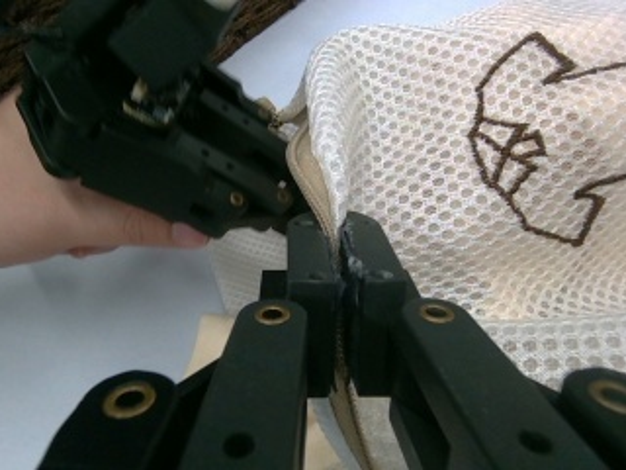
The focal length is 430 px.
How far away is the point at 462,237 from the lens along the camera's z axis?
0.541 ft

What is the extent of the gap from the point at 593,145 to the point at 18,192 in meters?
0.219

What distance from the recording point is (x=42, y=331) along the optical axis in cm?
25.5

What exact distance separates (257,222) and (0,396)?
20.0 centimetres

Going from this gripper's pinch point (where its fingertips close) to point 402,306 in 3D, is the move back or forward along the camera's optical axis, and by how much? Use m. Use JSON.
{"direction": "back", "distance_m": 0.033}

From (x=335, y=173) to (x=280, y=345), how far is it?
2.32 inches

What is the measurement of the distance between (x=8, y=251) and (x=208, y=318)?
0.299 feet

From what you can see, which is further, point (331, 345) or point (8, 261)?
point (8, 261)

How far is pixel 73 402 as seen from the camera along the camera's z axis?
228 millimetres

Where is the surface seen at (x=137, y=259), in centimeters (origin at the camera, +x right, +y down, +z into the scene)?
(-11.0, 1.5, 26.3)

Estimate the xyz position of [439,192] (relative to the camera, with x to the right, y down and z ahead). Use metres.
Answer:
(0.048, -0.016, 0.164)

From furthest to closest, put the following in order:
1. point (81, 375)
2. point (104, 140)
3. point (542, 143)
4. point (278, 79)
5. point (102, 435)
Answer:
1. point (278, 79)
2. point (81, 375)
3. point (542, 143)
4. point (104, 140)
5. point (102, 435)

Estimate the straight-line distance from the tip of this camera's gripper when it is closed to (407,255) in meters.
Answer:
0.061

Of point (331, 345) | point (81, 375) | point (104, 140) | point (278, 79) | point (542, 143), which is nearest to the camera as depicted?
point (331, 345)

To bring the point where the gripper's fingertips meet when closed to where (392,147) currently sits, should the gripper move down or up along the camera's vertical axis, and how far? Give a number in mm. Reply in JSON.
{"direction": "up", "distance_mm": 40}

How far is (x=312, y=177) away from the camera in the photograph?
4.78 inches

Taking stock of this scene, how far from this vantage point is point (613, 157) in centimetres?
16.5

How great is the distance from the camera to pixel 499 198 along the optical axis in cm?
16.6

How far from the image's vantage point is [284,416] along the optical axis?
0.052 metres

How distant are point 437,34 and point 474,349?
141 mm

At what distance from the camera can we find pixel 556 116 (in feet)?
0.538

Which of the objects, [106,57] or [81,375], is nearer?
[106,57]

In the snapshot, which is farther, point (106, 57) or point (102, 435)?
point (106, 57)

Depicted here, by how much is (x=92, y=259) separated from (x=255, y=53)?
197 mm

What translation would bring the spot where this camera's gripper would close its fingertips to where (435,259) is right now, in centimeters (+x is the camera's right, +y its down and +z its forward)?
(4.1, 0.3, 5.3)

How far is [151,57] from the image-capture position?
0.123 m

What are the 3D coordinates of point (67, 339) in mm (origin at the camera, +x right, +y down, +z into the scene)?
(-145, 62, 247)
